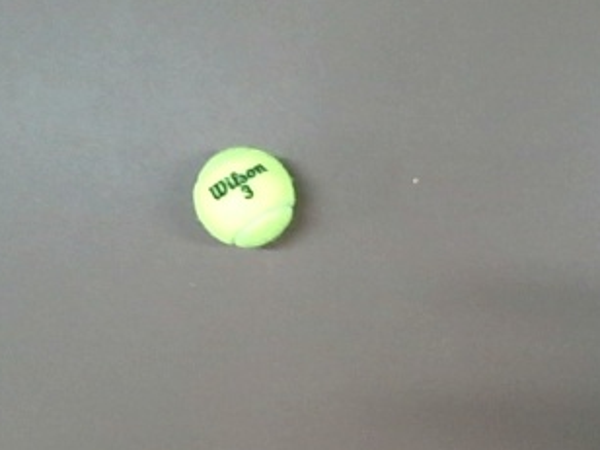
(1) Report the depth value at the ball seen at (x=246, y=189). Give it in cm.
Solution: 50.0cm
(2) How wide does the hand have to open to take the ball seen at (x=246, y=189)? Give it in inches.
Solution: 2.7in
